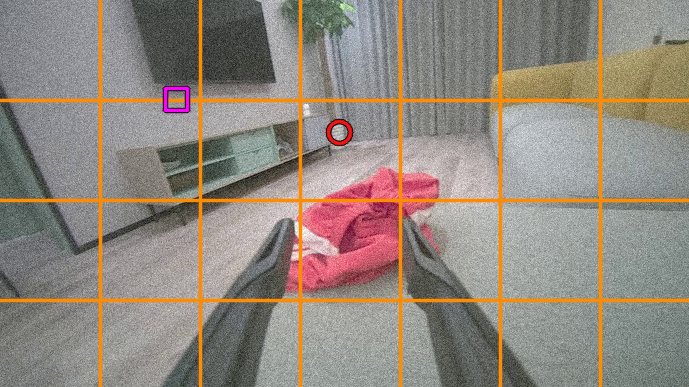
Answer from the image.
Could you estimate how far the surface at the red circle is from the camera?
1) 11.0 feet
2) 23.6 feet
1) 11.0 feet
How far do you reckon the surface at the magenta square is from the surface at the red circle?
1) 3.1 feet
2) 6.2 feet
2) 6.2 feet
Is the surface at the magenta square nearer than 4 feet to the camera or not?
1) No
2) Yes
1) No
